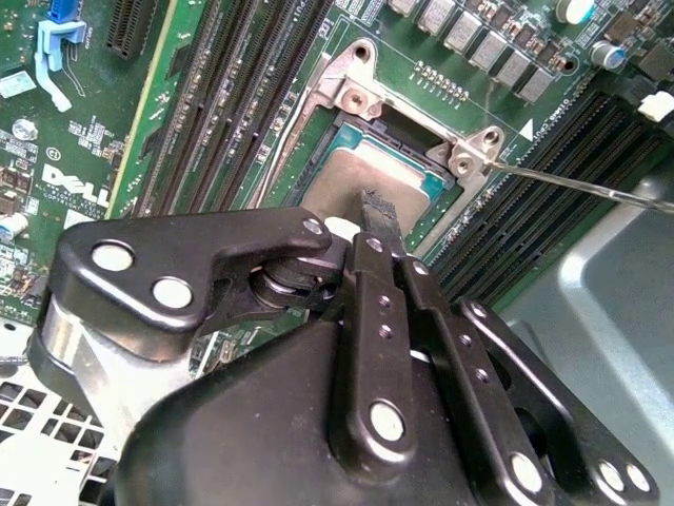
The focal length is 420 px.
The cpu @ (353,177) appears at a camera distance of one hundred fifty-three millimetres.
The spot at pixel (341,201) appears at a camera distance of one hundred fifty-eight millimetres.
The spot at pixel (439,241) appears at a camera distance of one hundred seventy-eight millimetres.
